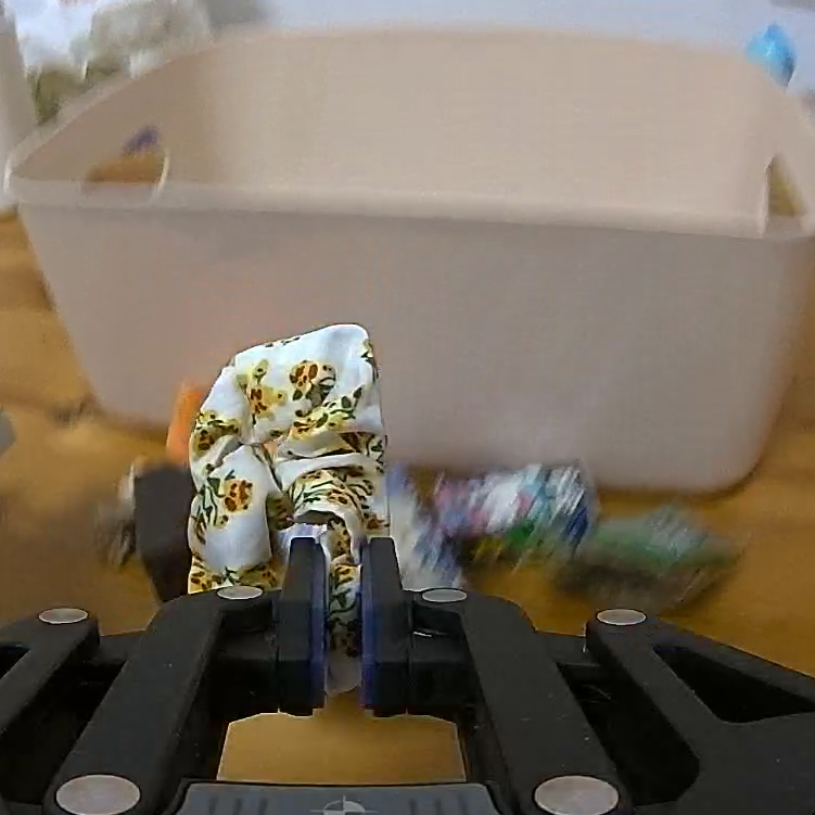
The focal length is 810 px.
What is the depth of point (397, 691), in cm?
9.3
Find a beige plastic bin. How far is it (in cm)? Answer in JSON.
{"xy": [561, 234], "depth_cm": 20.8}
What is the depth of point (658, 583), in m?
0.219
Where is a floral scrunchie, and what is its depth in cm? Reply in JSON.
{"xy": [290, 425], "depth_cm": 13.9}
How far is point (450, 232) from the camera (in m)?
0.216
